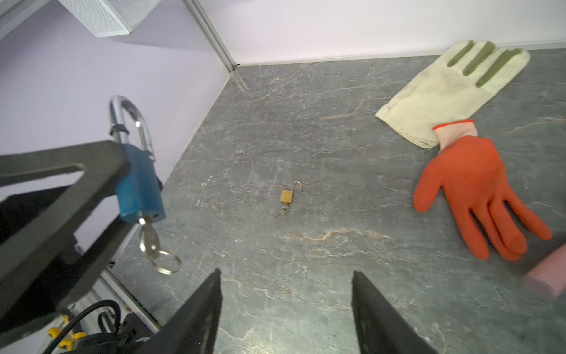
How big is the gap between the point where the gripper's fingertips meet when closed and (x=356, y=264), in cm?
27.1

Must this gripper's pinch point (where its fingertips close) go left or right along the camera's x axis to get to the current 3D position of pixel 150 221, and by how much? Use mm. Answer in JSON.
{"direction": "left", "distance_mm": 73}

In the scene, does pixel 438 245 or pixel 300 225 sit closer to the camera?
pixel 438 245

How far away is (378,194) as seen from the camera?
35.8 centimetres

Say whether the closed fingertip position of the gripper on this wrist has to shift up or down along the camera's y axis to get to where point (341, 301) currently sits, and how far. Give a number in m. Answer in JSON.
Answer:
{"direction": "down", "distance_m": 0.140}

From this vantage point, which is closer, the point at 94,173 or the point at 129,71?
the point at 94,173

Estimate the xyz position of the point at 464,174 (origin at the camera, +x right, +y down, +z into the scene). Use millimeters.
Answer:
(273, 7, 304)

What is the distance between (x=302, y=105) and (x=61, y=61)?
53.1 cm

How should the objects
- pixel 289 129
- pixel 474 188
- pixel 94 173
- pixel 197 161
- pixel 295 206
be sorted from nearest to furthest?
1. pixel 94 173
2. pixel 474 188
3. pixel 295 206
4. pixel 289 129
5. pixel 197 161

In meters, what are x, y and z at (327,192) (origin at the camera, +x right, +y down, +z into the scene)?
(0.083, 0.042, 0.394)

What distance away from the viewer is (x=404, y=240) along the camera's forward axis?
31.3 cm

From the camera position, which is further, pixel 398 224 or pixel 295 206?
pixel 295 206

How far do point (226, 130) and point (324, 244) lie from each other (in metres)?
0.42

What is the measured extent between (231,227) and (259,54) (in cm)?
55.5

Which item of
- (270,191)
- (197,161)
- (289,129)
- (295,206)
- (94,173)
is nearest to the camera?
(94,173)

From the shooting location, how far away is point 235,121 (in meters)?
0.60

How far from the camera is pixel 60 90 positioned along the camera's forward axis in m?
0.42

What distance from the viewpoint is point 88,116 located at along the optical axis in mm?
462

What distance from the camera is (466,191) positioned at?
29.5cm

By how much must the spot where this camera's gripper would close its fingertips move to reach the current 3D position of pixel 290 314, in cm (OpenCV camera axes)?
(0.8, 17.0, 22.9)

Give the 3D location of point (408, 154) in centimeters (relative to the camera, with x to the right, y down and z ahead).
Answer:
(22.7, -2.7, 37.0)

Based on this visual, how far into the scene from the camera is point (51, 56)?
40.5cm

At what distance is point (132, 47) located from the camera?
0.52 m

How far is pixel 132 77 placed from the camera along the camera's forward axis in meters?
0.53

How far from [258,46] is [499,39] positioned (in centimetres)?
60.8

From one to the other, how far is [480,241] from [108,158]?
397 millimetres

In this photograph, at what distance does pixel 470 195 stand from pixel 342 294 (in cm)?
23.5
